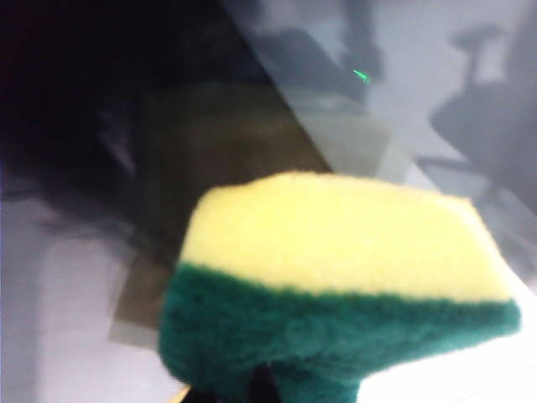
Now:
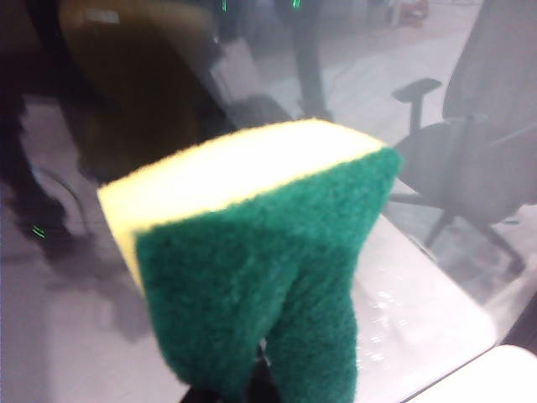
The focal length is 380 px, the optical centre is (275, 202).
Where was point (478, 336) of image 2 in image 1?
out of view
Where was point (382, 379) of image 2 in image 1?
[425, 383]
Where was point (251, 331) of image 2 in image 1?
moved
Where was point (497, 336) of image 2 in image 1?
out of view
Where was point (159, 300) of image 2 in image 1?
on the gripper
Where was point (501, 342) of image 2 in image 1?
out of view
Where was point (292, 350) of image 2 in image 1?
moved
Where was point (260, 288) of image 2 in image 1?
moved
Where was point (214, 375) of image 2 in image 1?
on the gripper
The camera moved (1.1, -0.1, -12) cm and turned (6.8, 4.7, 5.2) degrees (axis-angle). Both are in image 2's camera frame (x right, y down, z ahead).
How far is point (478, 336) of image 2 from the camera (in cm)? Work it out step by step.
In image 1: out of view, so can't triangulate
Estimated depth: about 65.9 cm
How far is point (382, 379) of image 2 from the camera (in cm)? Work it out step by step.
In image 1: (425, 383)
Lens distortion: small
Corrected for the turn = (425, 383) rotated by (-6.8, -4.7, -5.2) degrees = (416, 421)
Disparity in y = 421 - 379 = 42 px
Pixels from centre = 421 - 202 = 219 px
Depth = (focal length * move down - pixels from centre * move ahead) / disparity = (380 * (-0.1) - 219 * (-12)) / 42 = (-38 - (-2628)) / 42 = 2590 / 42 = 61.7 cm
